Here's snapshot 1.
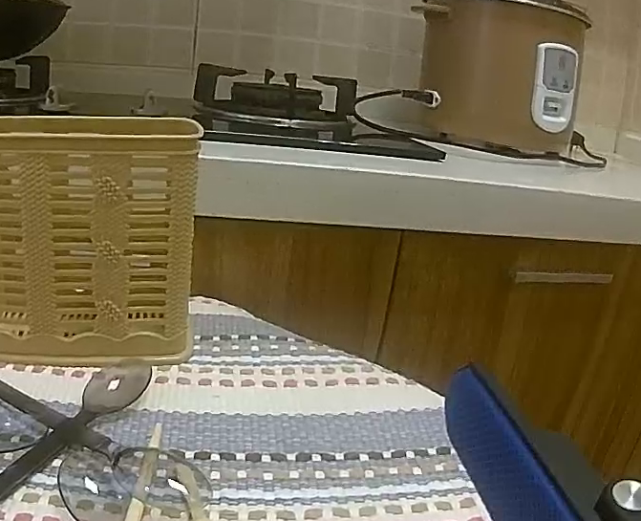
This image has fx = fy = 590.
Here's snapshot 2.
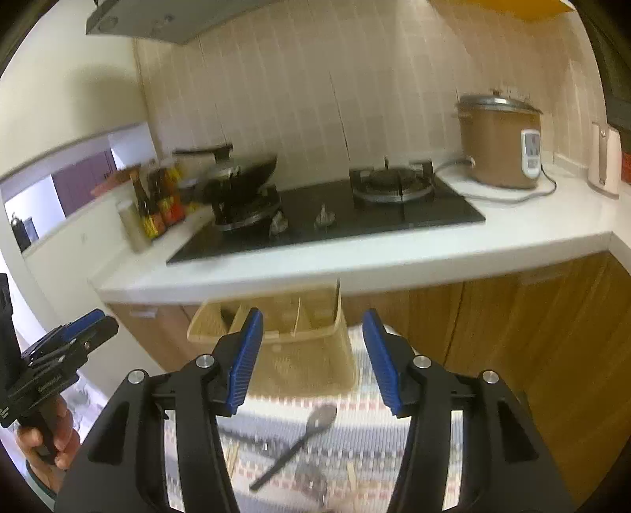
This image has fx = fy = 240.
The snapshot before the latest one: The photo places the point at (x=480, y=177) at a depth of 56 cm.
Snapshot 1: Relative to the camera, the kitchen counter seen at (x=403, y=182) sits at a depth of 52 cm.
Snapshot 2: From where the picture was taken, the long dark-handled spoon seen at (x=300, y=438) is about 25 cm away.
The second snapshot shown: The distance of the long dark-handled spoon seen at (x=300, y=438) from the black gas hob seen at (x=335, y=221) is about 40 cm.
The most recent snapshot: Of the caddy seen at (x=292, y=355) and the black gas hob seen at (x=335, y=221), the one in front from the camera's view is the caddy.
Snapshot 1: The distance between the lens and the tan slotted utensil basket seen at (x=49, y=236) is 31 cm.
